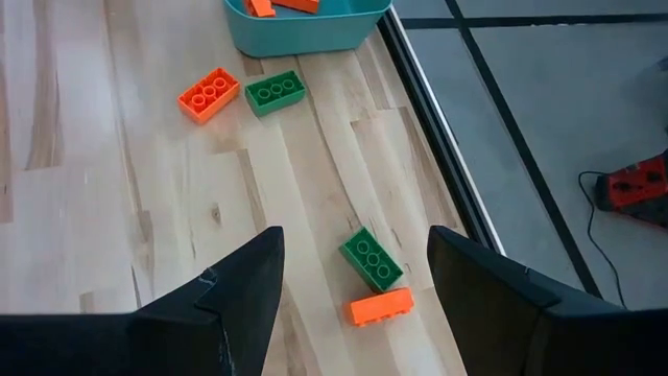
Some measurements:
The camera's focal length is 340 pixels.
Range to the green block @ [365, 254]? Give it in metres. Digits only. 0.360
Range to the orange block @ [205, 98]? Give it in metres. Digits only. 0.373
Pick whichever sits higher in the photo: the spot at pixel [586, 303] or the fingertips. the fingertips
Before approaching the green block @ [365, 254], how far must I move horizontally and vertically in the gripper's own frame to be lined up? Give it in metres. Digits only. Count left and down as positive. [-0.024, 0.139]
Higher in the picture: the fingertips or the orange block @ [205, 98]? the orange block @ [205, 98]
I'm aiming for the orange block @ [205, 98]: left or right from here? left
